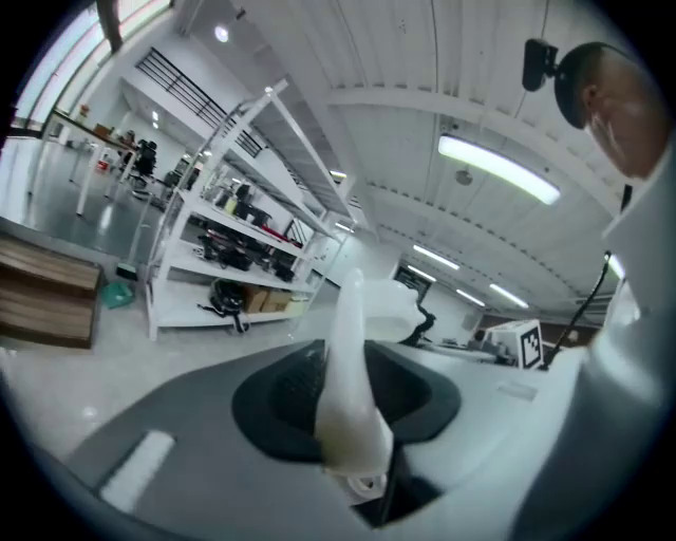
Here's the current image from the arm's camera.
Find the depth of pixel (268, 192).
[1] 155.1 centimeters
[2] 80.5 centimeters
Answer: 1
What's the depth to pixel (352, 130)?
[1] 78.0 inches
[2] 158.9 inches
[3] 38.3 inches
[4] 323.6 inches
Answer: 1
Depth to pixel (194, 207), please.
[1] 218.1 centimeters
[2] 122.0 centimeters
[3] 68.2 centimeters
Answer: 3
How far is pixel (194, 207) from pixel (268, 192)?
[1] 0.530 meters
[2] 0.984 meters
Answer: 2
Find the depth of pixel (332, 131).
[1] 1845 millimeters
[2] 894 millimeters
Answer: 1
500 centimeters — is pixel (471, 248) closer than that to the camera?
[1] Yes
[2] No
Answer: 1
